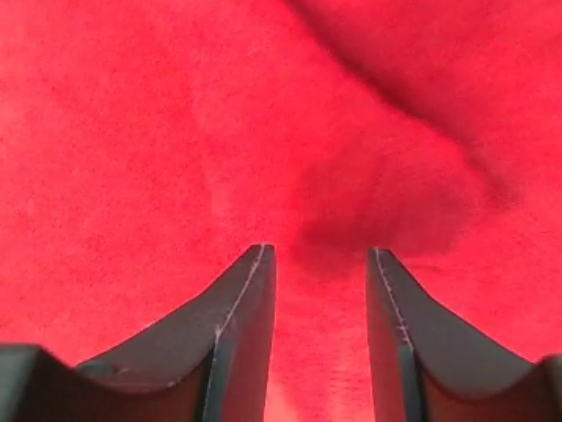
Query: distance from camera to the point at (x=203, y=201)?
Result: 17.8cm
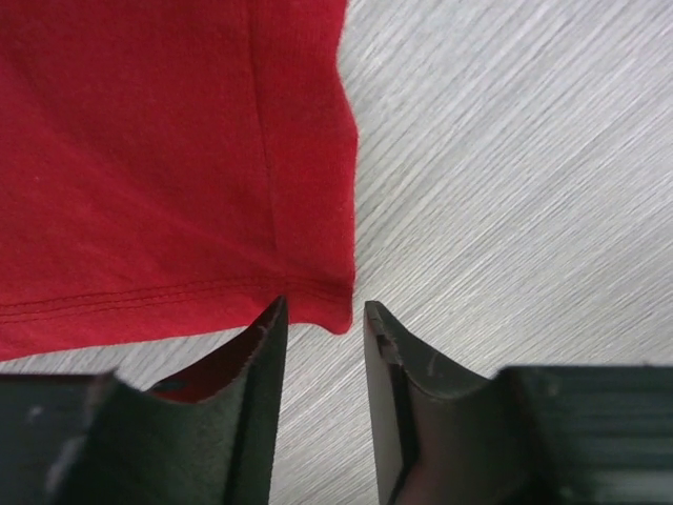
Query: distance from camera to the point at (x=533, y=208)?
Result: 15.3cm
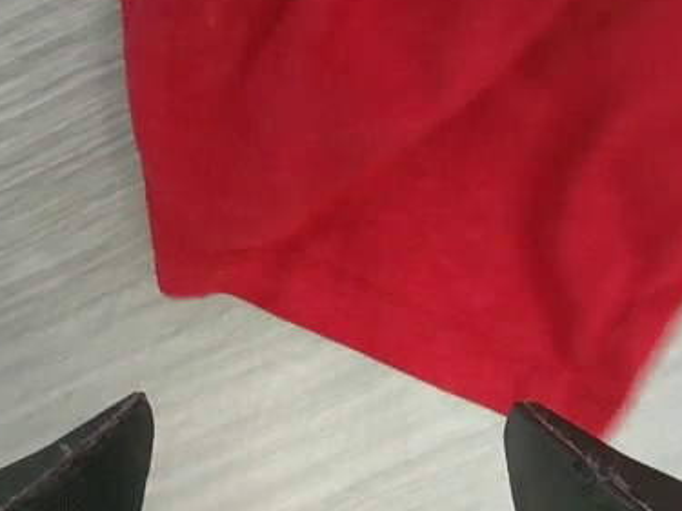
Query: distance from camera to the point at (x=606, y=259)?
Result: 25.7cm
